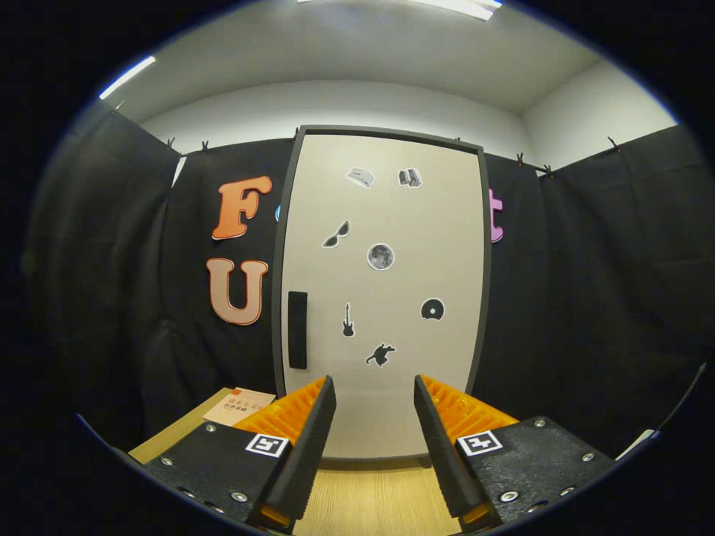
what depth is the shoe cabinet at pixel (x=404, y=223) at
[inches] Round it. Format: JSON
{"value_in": 13}
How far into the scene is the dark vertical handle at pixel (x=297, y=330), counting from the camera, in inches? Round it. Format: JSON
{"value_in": 12}
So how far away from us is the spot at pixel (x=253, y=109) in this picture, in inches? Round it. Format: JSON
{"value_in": 41}
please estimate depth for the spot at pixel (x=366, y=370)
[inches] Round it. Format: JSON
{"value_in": 12}
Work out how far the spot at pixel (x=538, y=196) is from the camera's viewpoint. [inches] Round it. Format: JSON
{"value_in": 34}
